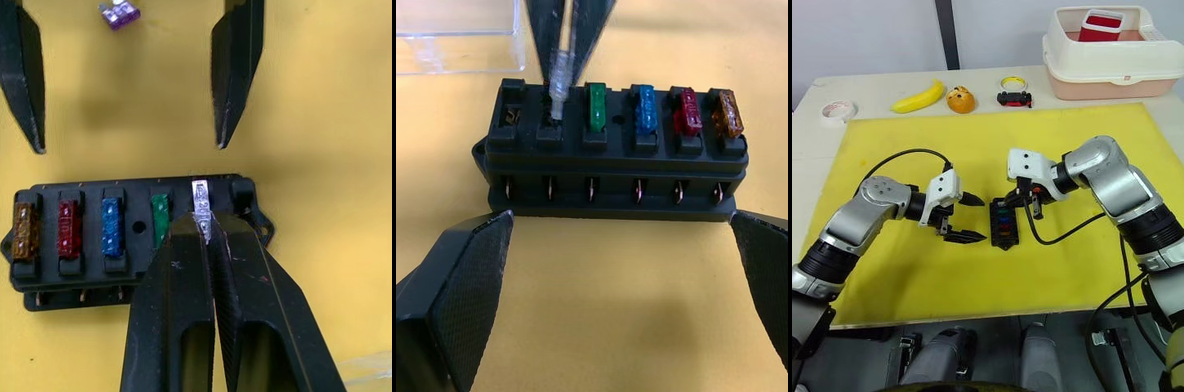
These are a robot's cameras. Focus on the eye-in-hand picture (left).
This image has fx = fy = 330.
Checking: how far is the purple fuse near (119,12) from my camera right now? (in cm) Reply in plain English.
The purple fuse near (119,12) has a depth from the camera of 16.7 cm.
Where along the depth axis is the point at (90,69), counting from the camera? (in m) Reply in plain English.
From the viewpoint of this photo, the point at (90,69) is 0.157 m away.
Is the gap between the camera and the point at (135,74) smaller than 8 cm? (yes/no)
no
